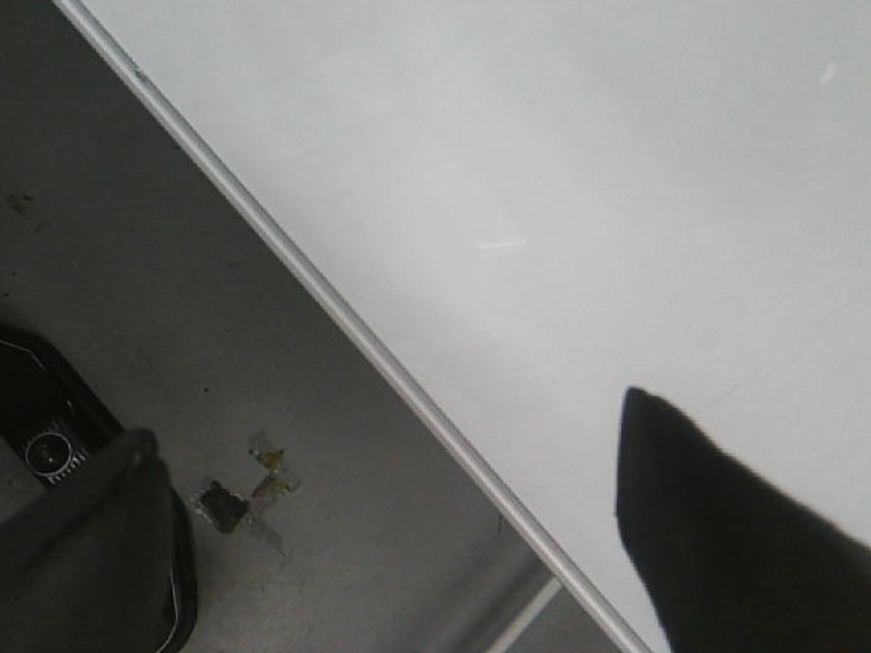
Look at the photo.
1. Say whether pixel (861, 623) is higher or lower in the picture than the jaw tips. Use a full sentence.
Pixel (861, 623) is lower in the picture.
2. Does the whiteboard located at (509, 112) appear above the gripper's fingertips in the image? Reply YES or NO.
YES.
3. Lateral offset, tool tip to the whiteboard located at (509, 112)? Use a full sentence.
Laterally, the whiteboard located at (509, 112) lies away from the gripper tips by 5.3 centimeters to the right.
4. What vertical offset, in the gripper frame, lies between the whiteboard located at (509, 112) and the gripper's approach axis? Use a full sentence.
The up/down move of the end effector in its own frame that lines it up with the whiteboard located at (509, 112) is 2.0 centimeters up.
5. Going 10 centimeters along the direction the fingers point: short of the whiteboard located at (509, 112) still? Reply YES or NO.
YES
